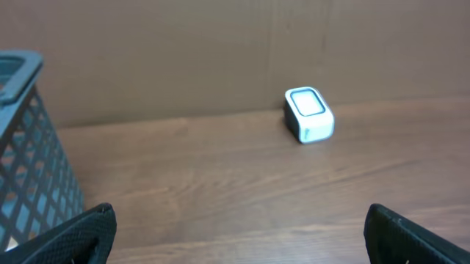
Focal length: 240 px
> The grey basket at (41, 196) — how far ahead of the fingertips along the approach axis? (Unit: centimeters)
13.8 cm
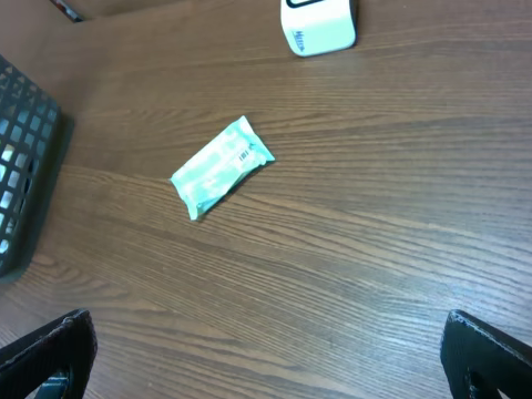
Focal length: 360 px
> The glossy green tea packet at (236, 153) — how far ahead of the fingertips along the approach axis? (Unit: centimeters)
36.7 cm
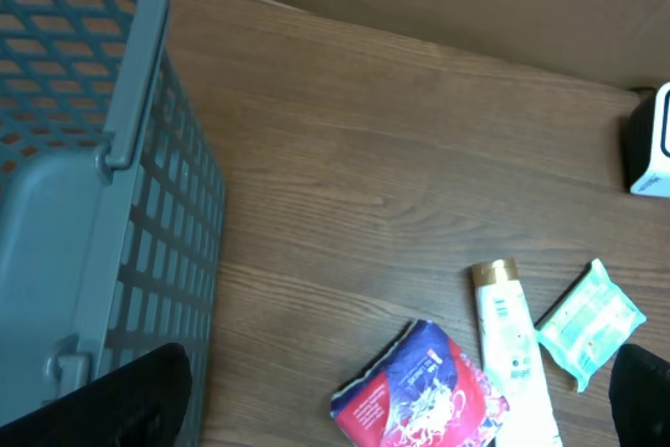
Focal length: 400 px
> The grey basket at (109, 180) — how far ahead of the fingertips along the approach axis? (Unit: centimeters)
11.8 cm
